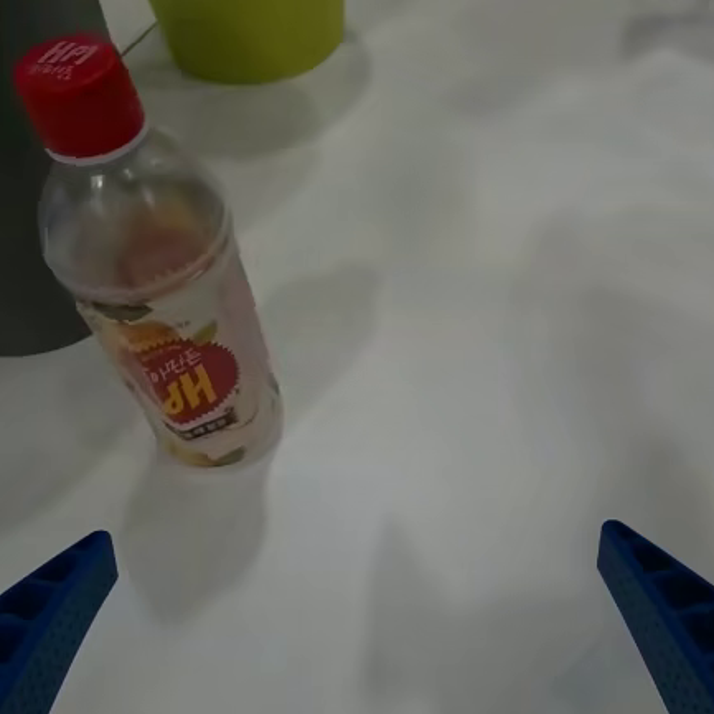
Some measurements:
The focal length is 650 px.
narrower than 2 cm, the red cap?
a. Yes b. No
b.
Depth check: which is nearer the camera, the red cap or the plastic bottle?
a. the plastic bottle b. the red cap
b.
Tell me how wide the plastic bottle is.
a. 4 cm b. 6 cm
b.
